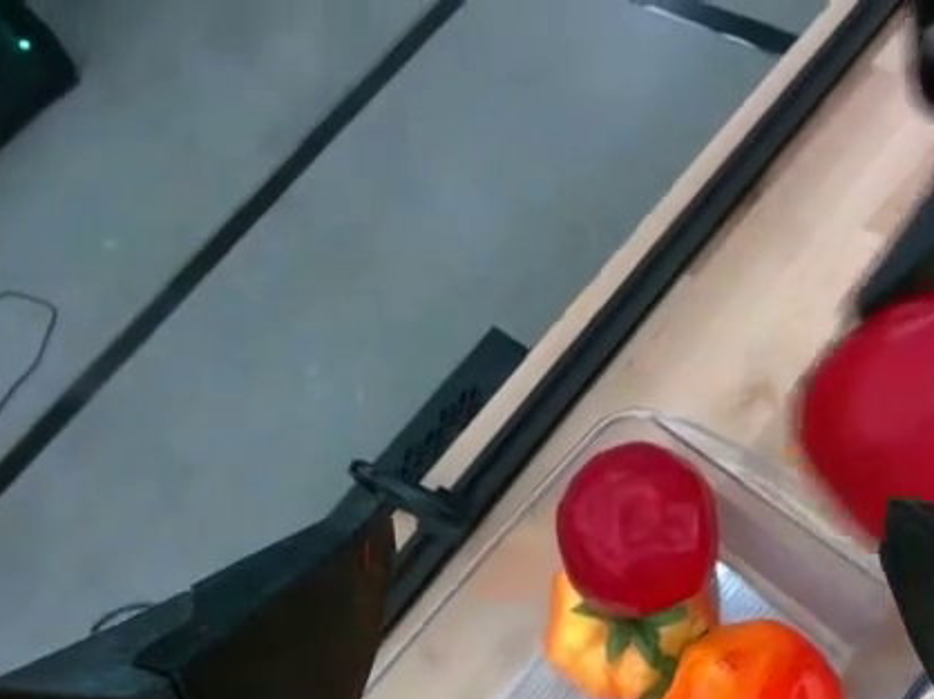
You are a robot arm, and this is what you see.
How far is the red tomato located at (637, 523) in front of your fingers, counting only the direction they point? Roughly is fine.
Answer:
~15 centimetres.
Check whether the end effector's approach axis comes within 4 centimetres of the red tomato located at (637, 523).
Answer:
Nope.
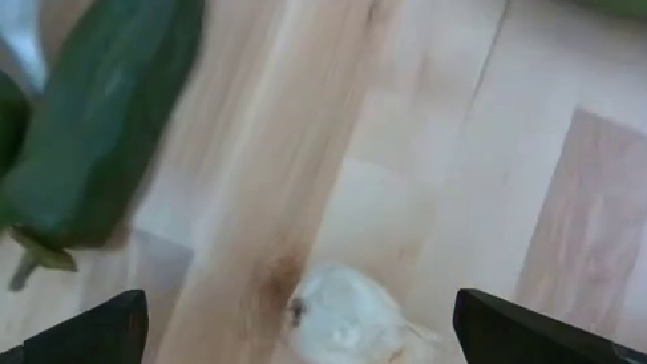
How far is the garlic located at (351, 334) in front of your fingers, counting only the direction they point? Roughly is fine.
Answer:
~2 centimetres.
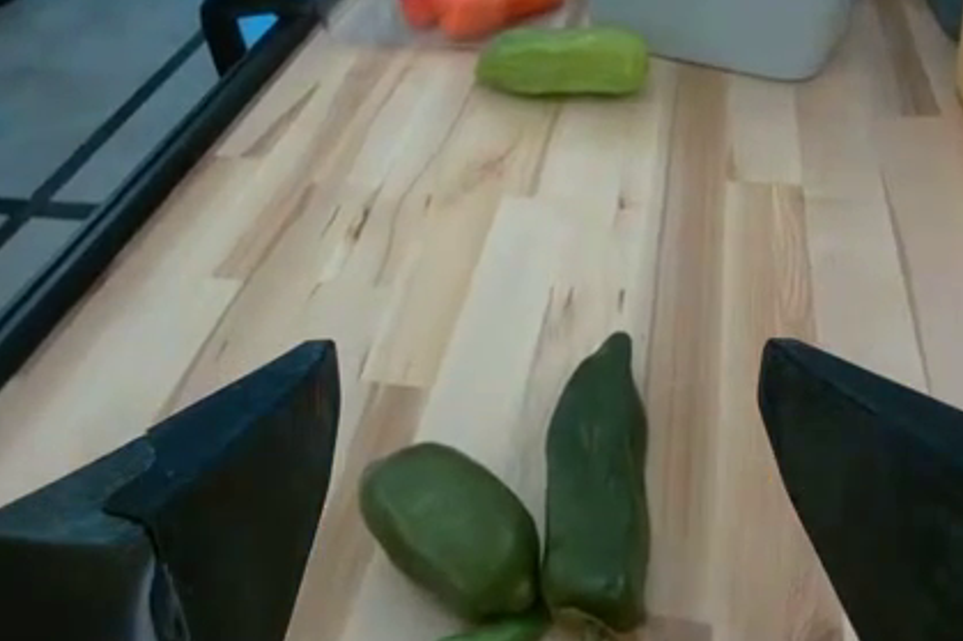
How far is the dark cucumber located at (598, 531) in front of your fingers, counting only the direction they point? Roughly is fine.
Answer:
~12 centimetres.
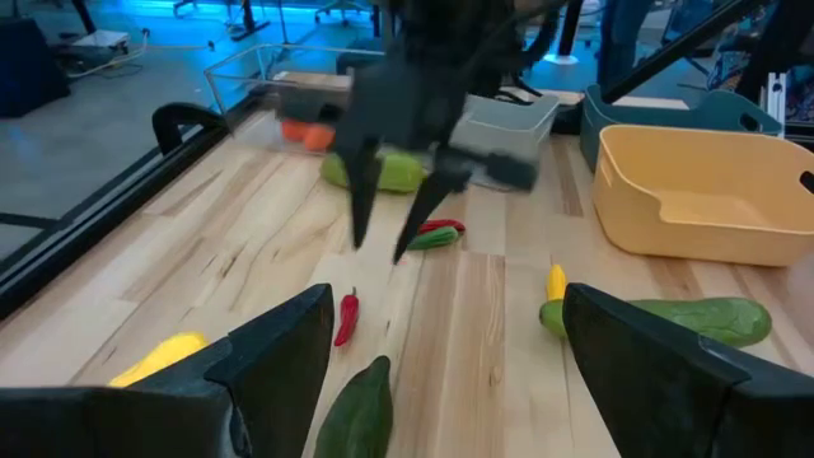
How far is the cucumber located at (728, 318) in front of your fingers, counting only the direction they point? Roughly is fine.
Answer:
~16 centimetres.
